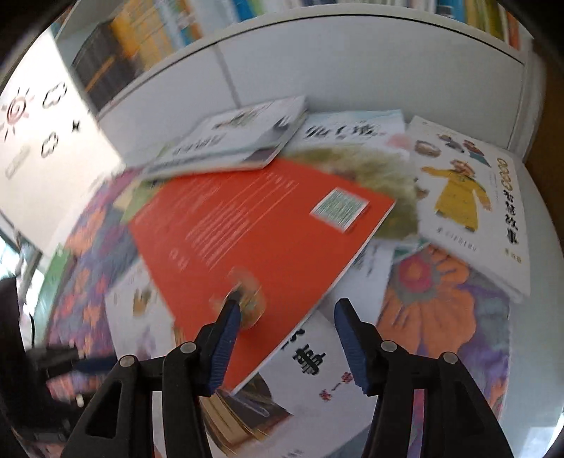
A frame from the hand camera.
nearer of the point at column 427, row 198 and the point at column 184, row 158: The point at column 427, row 198.
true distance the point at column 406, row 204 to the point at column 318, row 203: 2.7 inches.
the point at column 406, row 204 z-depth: 5.6 inches.
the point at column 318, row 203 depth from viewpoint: 6.1 inches.
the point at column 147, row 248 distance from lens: 7.2 inches.
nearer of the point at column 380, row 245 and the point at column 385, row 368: The point at column 385, row 368.
